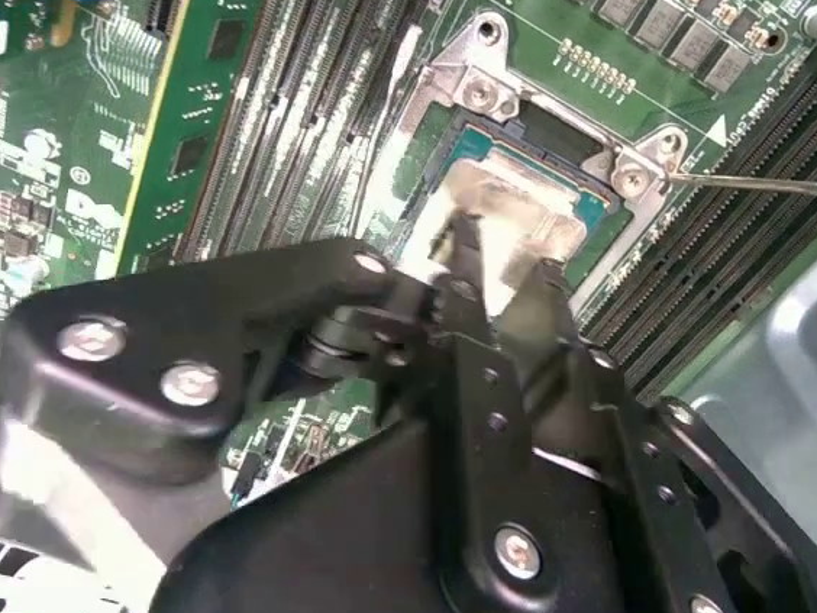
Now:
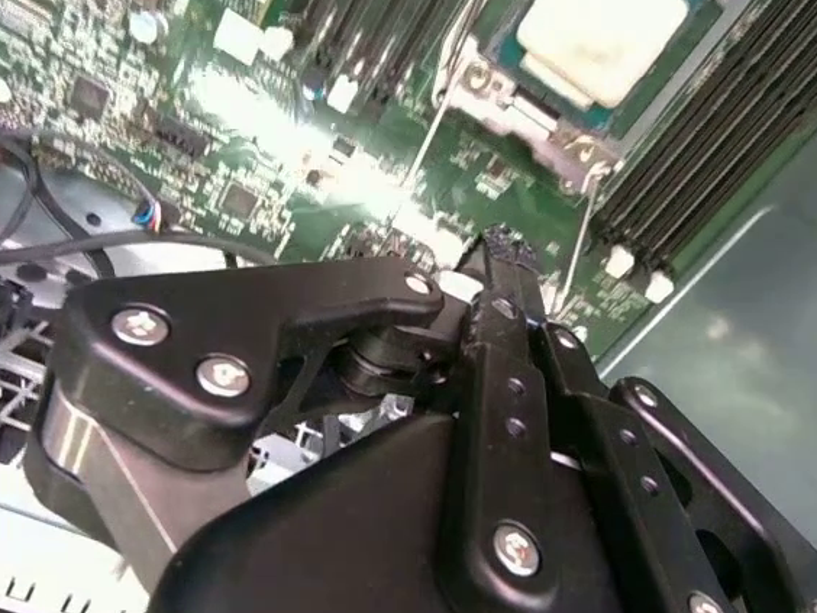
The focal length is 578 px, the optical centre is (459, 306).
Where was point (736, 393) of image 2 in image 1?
out of view
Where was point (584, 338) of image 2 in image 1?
hidden
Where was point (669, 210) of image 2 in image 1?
hidden
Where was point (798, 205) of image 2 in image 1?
[734, 406]
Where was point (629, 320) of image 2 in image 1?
hidden
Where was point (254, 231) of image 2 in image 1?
hidden
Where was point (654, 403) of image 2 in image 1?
on the gripper
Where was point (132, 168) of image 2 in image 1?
hidden
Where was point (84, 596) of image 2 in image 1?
out of view
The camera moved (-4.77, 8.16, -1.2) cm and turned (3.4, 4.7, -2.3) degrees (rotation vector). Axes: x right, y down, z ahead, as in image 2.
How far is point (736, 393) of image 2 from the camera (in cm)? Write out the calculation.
Match in image 1: out of view, so can't triangulate
Depth ≈ 18.5 cm
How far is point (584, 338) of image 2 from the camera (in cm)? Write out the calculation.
Match in image 1: hidden, so can't triangulate
Depth ≈ 24.9 cm
